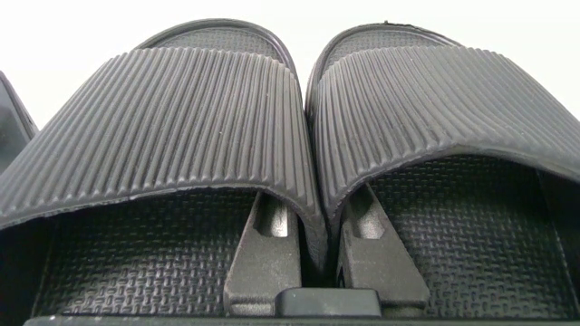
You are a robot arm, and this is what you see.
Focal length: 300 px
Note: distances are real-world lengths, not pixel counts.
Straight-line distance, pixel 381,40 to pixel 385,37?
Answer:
approx. 0.003 m
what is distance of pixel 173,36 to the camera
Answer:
approx. 0.138 m
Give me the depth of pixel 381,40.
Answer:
approx. 0.151 m
